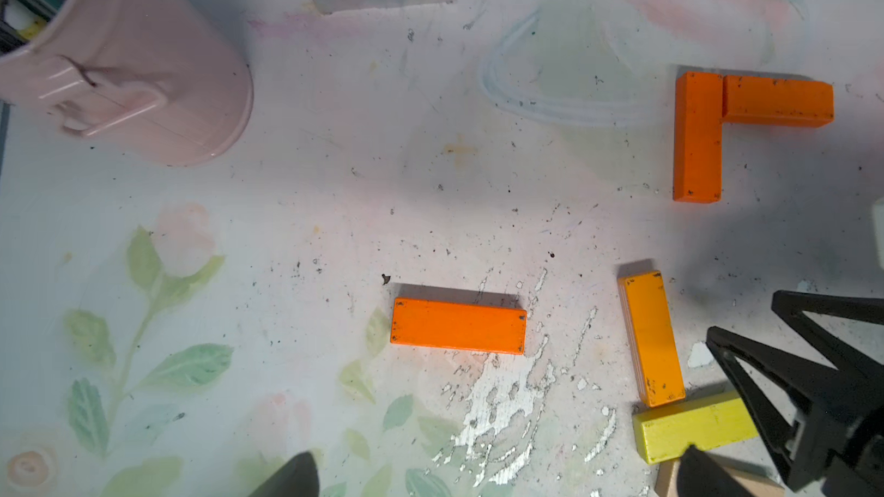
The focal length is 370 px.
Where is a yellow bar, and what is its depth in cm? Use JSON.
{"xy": [710, 422], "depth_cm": 26.1}
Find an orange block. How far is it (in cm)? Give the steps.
Pixel: (437, 325)
Endpoints: (392, 320), (525, 332)
Size in the image = sqrt((525 - 392)^2 + (332 - 320)^2) = 134 px
True size: about 8.9 cm
Distance = focal length * true size / size in the image = 370 * 8.9 / 134 = 24.6 cm
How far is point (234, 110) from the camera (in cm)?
23.7
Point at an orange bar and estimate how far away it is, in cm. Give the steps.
Pixel: (699, 86)
Endpoints: (697, 202), (699, 72)
Size in the image = sqrt((699 - 697)^2 + (202 - 72)^2) = 130 px
True size: about 9.1 cm
Distance = focal length * true size / size in the image = 370 * 9.1 / 130 = 25.9 cm
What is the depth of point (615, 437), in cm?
26.7
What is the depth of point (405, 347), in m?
0.255
